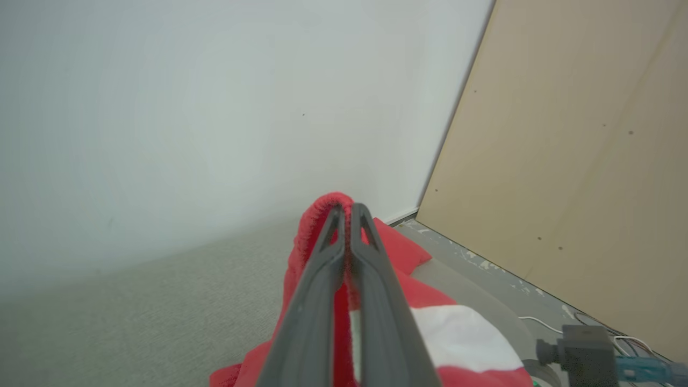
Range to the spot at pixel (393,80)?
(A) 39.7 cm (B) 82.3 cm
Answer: B
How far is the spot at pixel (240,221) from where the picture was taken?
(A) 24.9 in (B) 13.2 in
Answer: A
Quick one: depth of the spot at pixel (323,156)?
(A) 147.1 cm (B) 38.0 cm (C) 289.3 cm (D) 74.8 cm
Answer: D
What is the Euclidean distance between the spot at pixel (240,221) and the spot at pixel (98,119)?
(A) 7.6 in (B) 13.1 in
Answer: B
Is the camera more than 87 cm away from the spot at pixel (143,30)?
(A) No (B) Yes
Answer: A
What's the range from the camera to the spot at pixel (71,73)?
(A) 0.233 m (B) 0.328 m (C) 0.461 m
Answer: B
